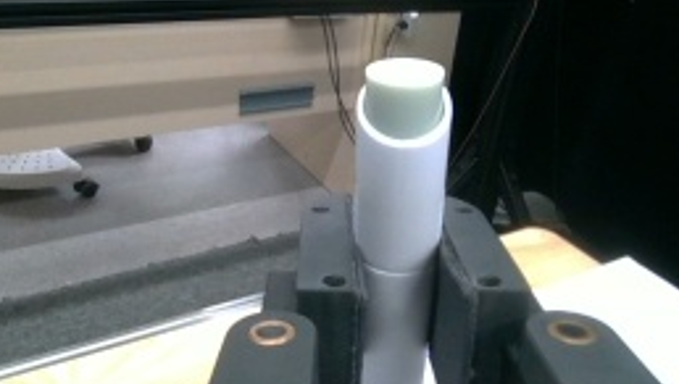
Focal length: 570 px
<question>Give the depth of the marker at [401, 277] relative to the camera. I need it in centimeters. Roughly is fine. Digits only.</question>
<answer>9</answer>
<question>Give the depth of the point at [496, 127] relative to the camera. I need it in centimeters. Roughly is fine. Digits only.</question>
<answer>144</answer>
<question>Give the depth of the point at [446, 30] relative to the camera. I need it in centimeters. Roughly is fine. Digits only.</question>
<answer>171</answer>
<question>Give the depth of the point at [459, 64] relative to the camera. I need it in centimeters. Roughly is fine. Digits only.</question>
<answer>143</answer>
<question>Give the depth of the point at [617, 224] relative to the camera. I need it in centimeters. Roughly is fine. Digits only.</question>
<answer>151</answer>
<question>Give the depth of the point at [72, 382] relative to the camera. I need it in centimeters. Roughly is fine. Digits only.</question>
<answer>38</answer>
